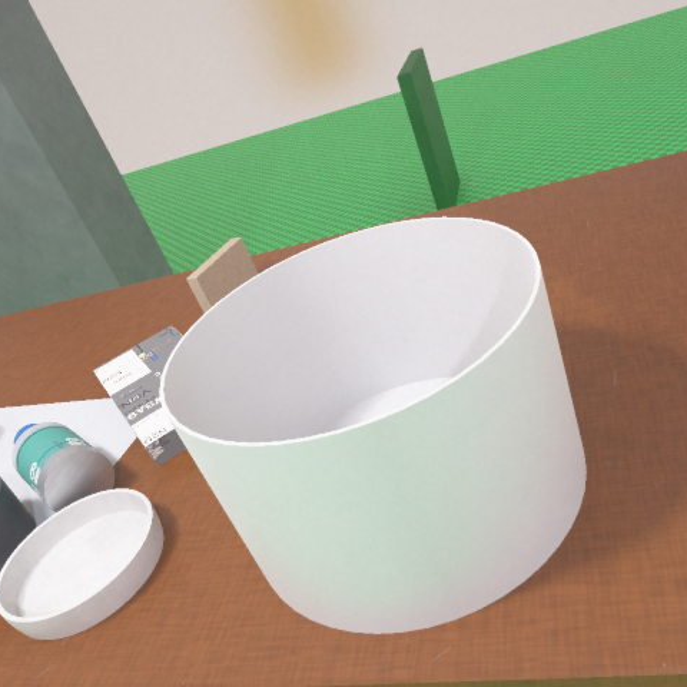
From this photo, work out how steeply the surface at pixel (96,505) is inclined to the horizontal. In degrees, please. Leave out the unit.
85
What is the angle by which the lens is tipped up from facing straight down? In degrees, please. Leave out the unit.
61
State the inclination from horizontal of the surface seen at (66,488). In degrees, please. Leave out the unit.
90
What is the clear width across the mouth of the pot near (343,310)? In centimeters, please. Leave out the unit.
21
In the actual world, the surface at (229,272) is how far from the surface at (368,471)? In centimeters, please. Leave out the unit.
52
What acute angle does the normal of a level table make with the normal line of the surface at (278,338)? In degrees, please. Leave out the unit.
90
